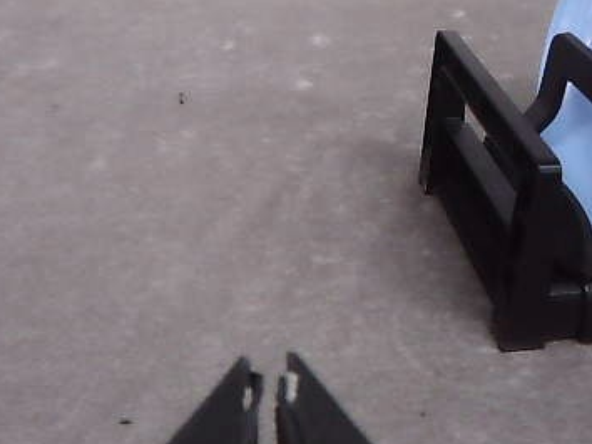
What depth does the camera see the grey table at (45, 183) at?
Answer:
~38.3 centimeters
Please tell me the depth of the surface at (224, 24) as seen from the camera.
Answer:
~56.1 centimeters
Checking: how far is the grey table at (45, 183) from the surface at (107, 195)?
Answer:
~3.6 centimeters
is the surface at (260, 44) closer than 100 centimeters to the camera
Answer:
yep
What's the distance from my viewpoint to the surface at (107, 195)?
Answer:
~37.4 centimeters
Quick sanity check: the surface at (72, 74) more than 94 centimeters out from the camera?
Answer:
nope
